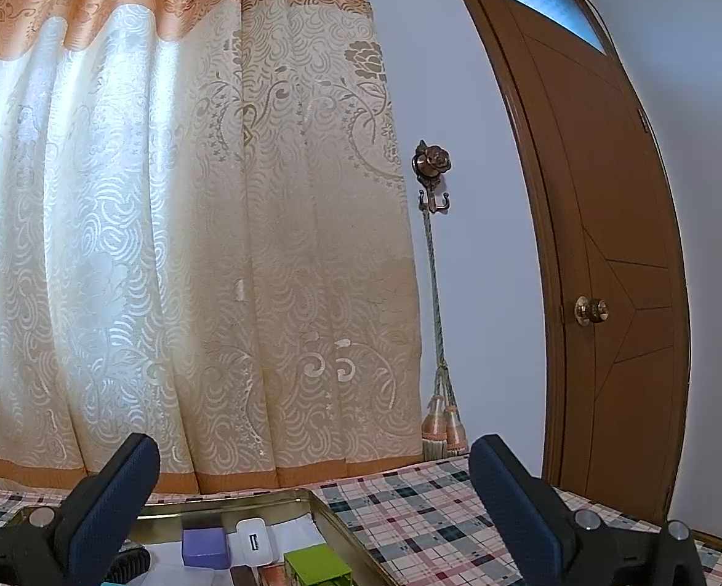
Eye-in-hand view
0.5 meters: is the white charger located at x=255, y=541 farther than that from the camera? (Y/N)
N

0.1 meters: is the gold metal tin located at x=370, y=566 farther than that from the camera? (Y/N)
Y

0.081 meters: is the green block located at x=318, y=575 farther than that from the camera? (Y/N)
Y

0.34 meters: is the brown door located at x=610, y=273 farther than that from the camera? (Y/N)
Y

